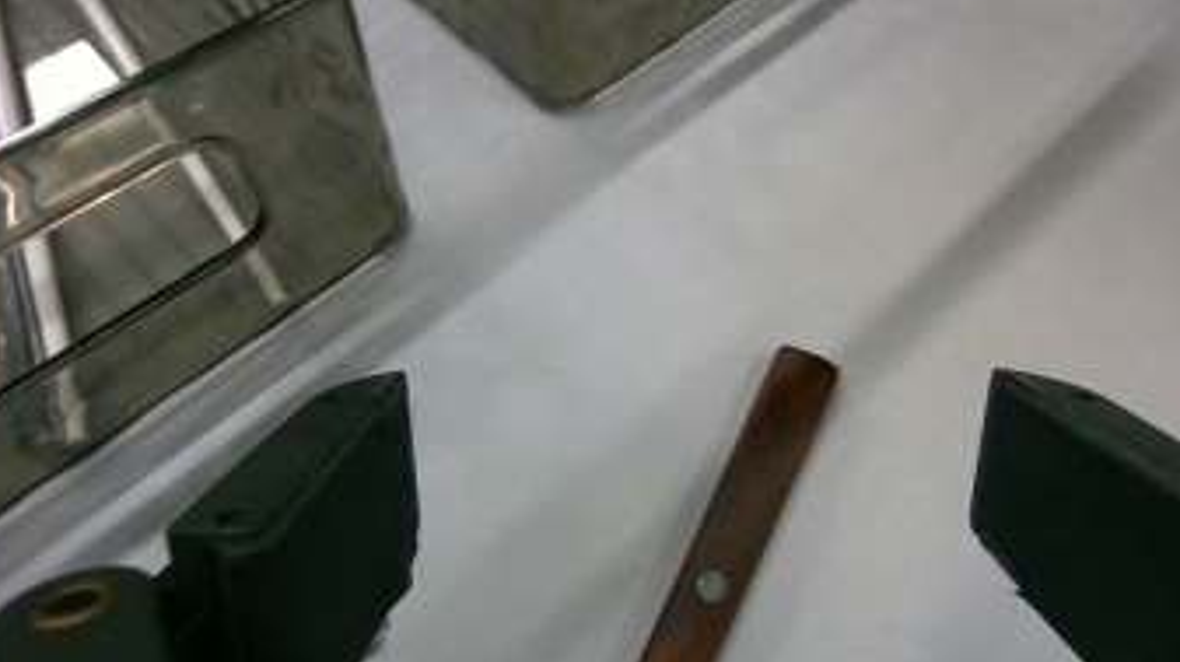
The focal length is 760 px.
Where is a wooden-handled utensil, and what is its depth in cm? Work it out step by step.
Location: (691, 614)
Edge pixels: (683, 557), (747, 586)
Size in pixels = √((747 - 683)² + (586 - 557)²) = 70 px
Actual size ≈ 1.5 cm
Depth = focal length × actual size / size in pixels = 760 × 1.5 / 70 = 16.3 cm
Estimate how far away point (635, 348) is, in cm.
18.9
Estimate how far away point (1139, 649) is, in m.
0.074
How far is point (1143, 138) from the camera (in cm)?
23.2
